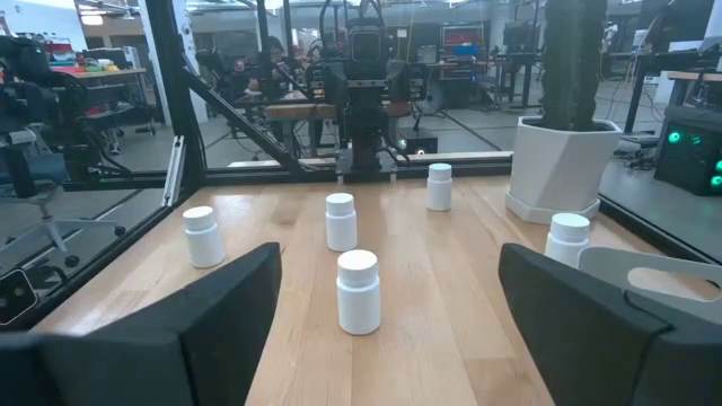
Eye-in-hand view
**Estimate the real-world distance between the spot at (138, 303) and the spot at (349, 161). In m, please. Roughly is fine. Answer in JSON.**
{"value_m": 0.49}

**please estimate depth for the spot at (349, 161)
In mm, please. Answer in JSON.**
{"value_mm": 790}

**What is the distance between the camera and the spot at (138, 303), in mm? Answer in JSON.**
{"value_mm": 398}

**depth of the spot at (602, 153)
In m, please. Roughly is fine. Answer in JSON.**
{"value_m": 0.49}

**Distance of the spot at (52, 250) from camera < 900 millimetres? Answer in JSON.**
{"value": true}

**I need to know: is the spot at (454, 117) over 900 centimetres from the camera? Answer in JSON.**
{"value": false}

